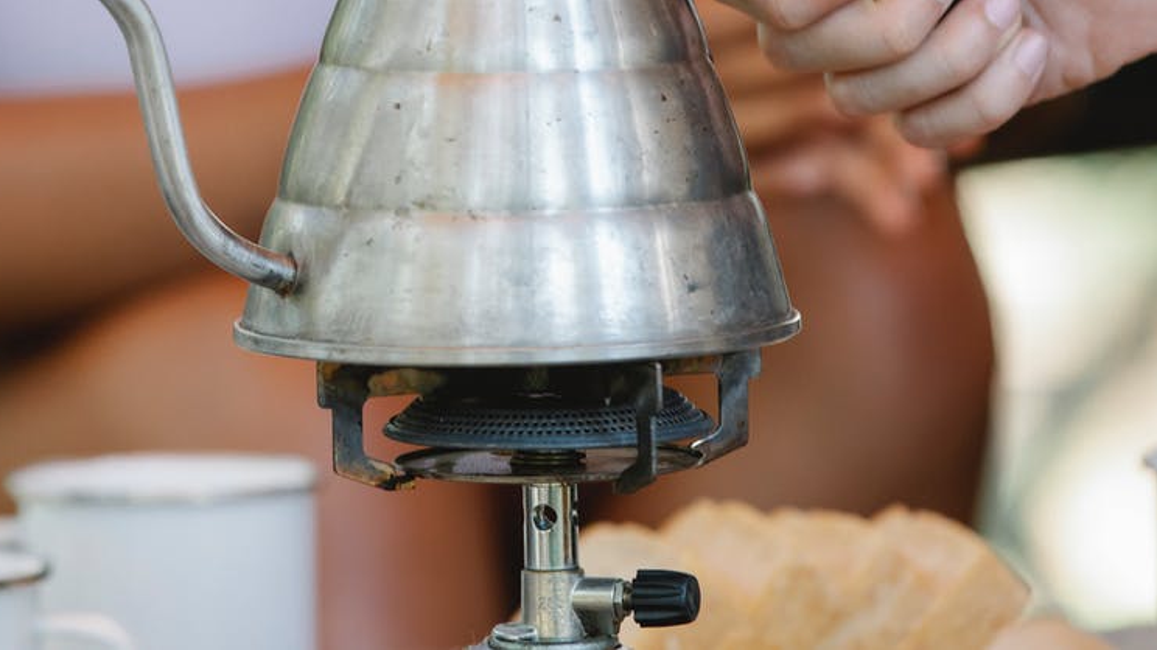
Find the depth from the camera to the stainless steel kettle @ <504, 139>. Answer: about 81.7 cm
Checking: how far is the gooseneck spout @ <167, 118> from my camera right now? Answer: about 83.3 cm
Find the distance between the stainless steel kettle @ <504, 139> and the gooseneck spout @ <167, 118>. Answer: about 8.5 cm
